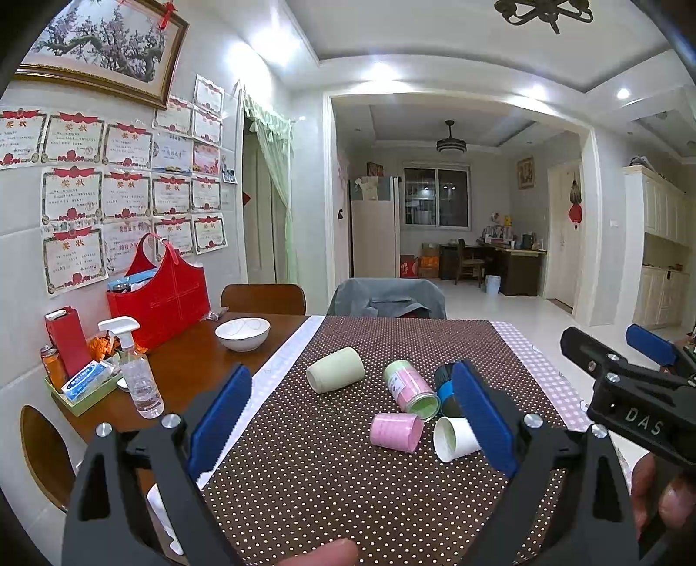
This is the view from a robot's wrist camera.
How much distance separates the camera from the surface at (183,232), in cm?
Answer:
About 108.7 centimetres.
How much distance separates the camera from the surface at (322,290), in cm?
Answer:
About 272.0 centimetres.
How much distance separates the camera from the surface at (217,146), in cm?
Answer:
About 126.1 centimetres.
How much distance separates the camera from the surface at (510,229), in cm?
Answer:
About 447.7 centimetres.
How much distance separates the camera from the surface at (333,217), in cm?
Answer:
About 264.8 centimetres.
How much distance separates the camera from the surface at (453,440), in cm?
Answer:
About 33.6 centimetres.
